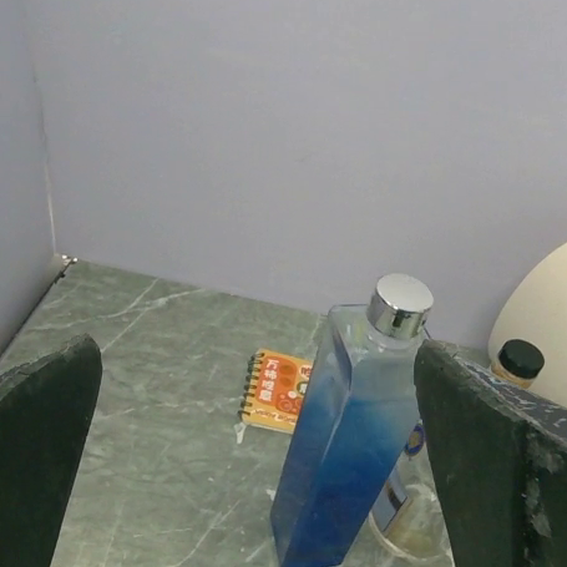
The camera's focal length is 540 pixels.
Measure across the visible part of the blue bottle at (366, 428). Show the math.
Real size: about 7.5 cm
Edges: (302, 410), (405, 440)
Apparent size = sqrt((405 - 302)^2 + (440 - 410)^2) = 107 px
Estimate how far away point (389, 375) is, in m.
0.31
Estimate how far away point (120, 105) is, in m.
0.61
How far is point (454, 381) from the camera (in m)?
0.12
